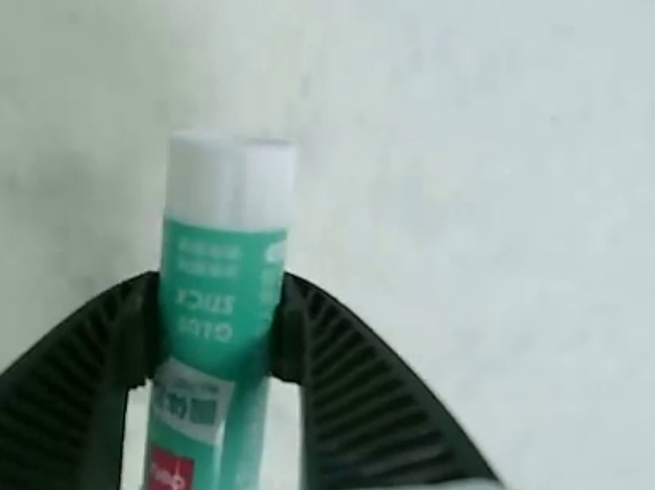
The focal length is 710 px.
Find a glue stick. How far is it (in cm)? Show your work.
Pixel: (229, 205)
Edges: (165, 356), (269, 365)
Size in pixels = √((269 - 165)² + (365 - 356)²) = 104 px
Actual size ≈ 1.8 cm
Depth = focal length × actual size / size in pixels = 710 × 1.8 / 104 = 12.3 cm
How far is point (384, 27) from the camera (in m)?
0.165
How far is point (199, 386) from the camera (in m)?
0.123
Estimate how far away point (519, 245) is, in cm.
17.2
